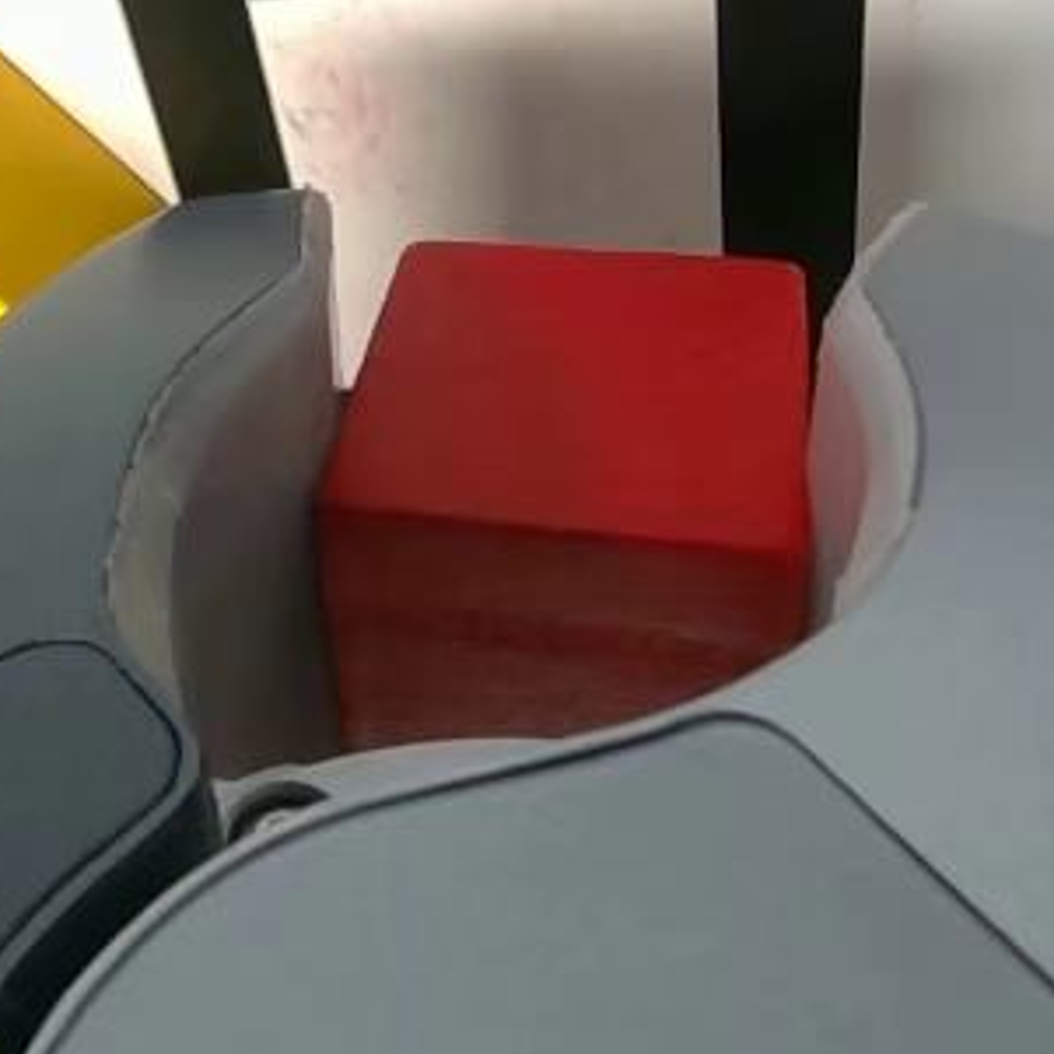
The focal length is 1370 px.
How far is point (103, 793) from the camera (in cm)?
6.8
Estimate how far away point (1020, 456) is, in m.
0.077
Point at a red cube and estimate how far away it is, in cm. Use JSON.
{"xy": [562, 502], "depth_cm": 10.9}
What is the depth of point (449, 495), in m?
0.111
